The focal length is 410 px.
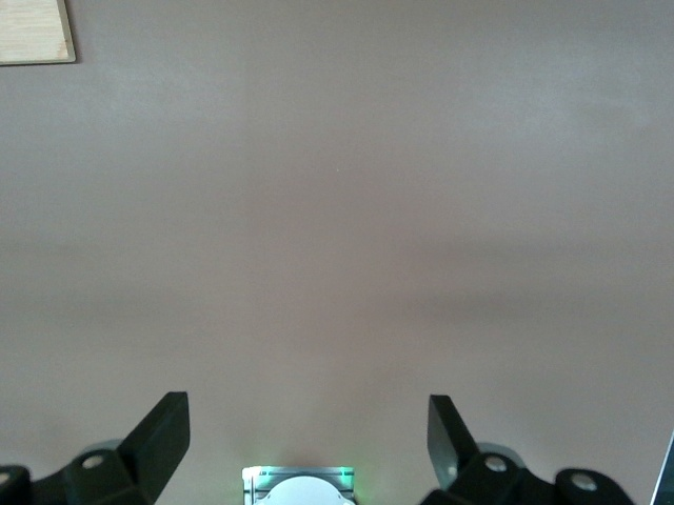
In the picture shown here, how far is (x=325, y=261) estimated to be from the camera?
2.021ft

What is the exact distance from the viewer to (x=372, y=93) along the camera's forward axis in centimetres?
55.4

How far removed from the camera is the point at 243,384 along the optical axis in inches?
26.32

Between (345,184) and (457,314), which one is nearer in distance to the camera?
(345,184)

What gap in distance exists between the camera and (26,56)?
20.51 inches

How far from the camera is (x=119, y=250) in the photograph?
599 mm

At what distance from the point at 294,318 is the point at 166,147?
31.0cm

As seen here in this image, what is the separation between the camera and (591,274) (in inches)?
25.16

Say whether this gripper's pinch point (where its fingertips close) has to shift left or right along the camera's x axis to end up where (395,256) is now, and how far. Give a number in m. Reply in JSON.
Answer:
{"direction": "right", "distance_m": 0.095}

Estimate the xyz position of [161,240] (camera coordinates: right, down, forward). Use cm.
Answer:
(-26.2, -2.0, 59.8)

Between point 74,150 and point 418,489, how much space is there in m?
0.793

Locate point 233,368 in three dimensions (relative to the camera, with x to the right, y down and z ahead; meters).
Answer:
(-0.173, 0.186, 0.660)

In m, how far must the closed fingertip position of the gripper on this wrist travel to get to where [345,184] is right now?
0.452

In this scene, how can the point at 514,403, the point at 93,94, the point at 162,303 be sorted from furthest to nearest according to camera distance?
the point at 514,403 > the point at 162,303 > the point at 93,94

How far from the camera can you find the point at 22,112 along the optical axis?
543 millimetres

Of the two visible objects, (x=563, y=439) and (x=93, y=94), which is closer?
(x=93, y=94)

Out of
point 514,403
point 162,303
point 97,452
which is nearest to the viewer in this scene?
point 97,452

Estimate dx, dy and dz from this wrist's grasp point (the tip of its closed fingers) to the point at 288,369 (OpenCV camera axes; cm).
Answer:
(-7.3, 12.9, 50.0)

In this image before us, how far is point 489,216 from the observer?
23.91 inches

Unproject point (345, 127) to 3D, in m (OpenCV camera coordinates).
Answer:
(0.009, -0.176, 0.565)

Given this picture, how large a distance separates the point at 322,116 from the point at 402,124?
11.2 centimetres

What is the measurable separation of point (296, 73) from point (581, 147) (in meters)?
0.420

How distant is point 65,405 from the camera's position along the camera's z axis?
66.5 centimetres

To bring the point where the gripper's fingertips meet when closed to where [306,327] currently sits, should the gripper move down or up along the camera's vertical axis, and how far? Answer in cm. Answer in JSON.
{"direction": "down", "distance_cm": 5.7}

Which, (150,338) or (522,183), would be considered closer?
(522,183)

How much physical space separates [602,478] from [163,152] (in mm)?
593

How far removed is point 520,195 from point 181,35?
51.9 cm
